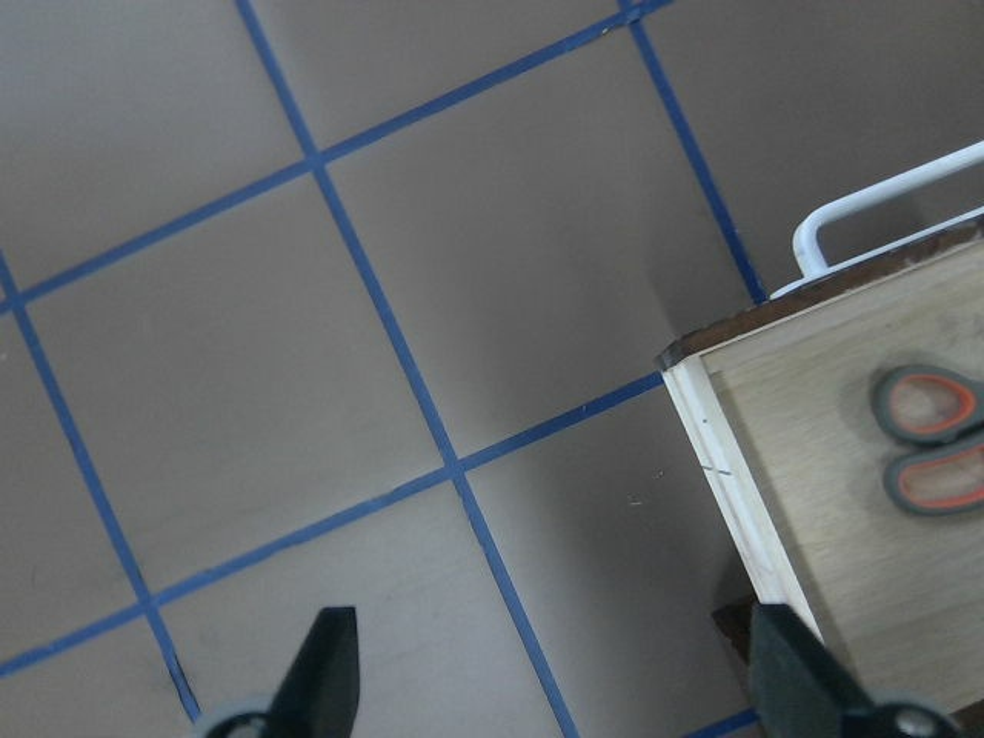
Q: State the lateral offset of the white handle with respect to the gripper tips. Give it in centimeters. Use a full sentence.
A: Laterally, the white handle lies away from the gripper tips by 14.1 centimetres right.
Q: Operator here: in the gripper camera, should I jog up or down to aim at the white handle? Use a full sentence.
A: To aim directly at the white handle, the end effector must shift, in its own camera frame, up.
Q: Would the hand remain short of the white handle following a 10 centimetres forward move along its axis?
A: yes
